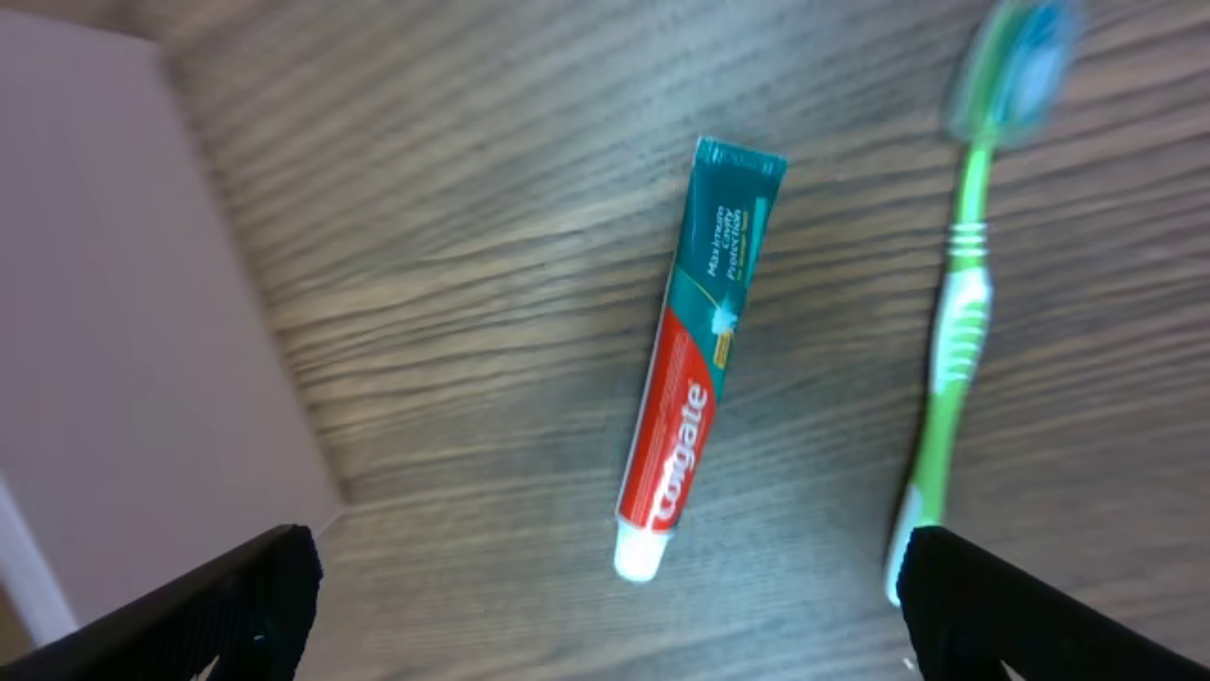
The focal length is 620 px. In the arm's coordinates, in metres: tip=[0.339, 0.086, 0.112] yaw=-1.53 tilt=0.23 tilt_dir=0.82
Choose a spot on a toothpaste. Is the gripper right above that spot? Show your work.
Toothpaste: pixel (738, 173)
Where the gripper would land: (654, 368)
Gap right in the picture ≈ 0.021 m
Gap up in the picture ≈ 0.059 m
Picture right, in the arm's axes = (cos(yaw), sin(yaw)) = (cos(-1.53), sin(-1.53)) = (0.041, -0.999)
Picture up, in the arm's axes = (-sin(yaw), cos(yaw)) = (0.999, 0.041)
Move = gap right * picture right + gap up * picture up = 0.021 * (0.041, -0.999) + 0.059 * (0.999, 0.041) = (0.060, -0.019) m
Goal = tip + move = (0.339, 0.086) + (0.060, -0.019) = (0.399, 0.067) m
Distance to move = sqrt(0.060^2 + (-0.019)^2) = 0.063 m
Lined up (within 0.02 m)? 0.063 >= 0.02, so no
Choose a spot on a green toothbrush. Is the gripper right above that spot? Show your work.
Green toothbrush: pixel (1018, 59)
Where the gripper would land: (654, 368)
Gap right in the picture ≈ 0.087 m
Gap up in the picture ≈ 0.087 m
Picture right, in the arm's axes = (cos(yaw), sin(yaw)) = (cos(-1.53), sin(-1.53)) = (0.041, -0.999)
Picture up, in the arm's axes = (-sin(yaw), cos(yaw)) = (0.999, 0.041)
Move = gap right * picture right + gap up * picture up = 0.087 * (0.041, -0.999) + 0.087 * (0.999, 0.041) = (0.090, -0.083) m
Goal = tip + move = (0.339, 0.086) + (0.090, -0.083) = (0.429, 0.003) m
Distance to move = sqrt(0.090^2 + (-0.083)^2) = 0.122 m
Lined up (within 0.02 m)? 0.122 >= 0.02, so no
